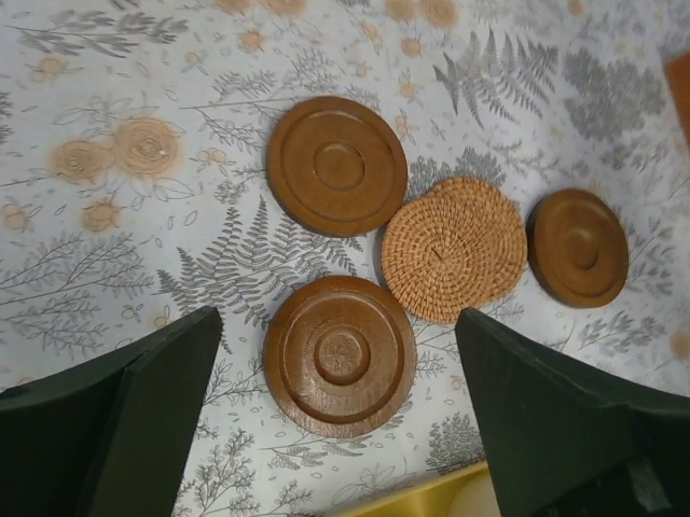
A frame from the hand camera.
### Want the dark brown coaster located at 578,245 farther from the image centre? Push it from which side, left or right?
left

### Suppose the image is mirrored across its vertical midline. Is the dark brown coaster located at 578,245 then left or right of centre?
left

